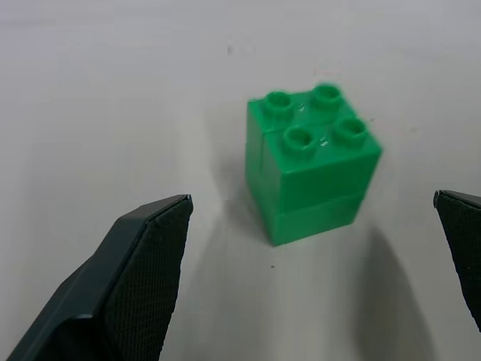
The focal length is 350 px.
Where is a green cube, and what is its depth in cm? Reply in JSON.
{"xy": [313, 155], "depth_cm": 9.9}
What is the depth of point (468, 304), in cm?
8.3
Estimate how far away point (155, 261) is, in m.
0.072
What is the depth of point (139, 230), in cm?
7.0
